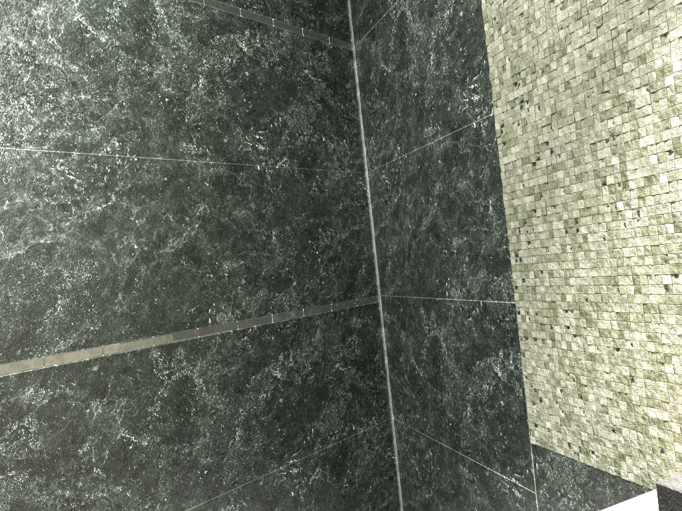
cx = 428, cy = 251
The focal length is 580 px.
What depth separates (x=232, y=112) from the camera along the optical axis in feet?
6.76

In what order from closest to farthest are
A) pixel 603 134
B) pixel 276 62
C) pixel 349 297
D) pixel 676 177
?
pixel 676 177 → pixel 603 134 → pixel 276 62 → pixel 349 297

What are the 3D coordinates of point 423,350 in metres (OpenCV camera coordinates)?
(-0.02, 0.38, 2.24)

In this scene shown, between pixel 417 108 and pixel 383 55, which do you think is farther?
pixel 383 55

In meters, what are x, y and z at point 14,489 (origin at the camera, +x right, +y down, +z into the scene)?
(-1.03, 0.59, 1.45)

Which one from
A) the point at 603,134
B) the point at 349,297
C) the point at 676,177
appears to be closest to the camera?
the point at 676,177

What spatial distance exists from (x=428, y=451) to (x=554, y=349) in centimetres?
99

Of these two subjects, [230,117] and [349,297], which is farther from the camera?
[349,297]

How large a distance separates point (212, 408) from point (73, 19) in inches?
48.6

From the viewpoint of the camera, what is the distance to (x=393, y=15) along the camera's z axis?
221 centimetres

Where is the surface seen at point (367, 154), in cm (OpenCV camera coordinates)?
(-27, -43, 258)

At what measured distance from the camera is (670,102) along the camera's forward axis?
1.13m

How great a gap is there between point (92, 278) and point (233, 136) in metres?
0.69

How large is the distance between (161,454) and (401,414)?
1019 mm

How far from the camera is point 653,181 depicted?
119cm

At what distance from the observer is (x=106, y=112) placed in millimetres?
1709

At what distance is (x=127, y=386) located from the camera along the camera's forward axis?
1.69 metres

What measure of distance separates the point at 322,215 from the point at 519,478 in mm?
1246

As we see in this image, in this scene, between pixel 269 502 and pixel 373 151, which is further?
pixel 373 151

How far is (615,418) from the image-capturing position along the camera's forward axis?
135cm

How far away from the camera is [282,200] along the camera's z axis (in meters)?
2.21

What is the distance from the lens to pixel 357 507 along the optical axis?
2.38 meters

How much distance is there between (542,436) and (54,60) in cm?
170
